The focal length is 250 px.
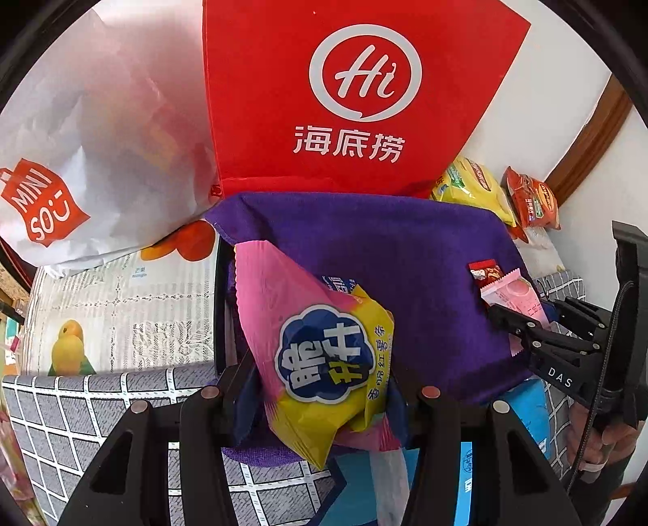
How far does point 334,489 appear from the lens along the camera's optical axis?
13.3 centimetres

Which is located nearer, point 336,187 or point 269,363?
point 269,363

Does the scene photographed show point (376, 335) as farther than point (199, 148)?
No

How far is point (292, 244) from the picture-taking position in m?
0.227

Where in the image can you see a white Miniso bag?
(81, 153)

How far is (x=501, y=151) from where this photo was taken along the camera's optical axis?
1.028 ft

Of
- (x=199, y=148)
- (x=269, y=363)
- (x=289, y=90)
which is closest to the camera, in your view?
(x=269, y=363)

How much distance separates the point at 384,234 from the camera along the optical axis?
0.248 m

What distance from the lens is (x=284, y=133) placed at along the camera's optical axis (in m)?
0.169

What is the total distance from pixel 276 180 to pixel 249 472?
0.237m

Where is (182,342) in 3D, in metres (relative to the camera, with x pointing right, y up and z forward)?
(-0.107, -0.049, 0.172)

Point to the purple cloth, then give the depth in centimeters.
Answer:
(385, 251), 23.9 centimeters

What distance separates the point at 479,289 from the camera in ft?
0.752

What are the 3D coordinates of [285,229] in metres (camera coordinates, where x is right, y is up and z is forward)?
(-0.031, 0.048, 0.230)

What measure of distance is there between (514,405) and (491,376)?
0.063 m

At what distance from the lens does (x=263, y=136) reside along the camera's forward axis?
0.168 metres

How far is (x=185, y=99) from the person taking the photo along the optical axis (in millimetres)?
165

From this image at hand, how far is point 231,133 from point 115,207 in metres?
0.109

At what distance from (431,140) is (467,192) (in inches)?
4.95
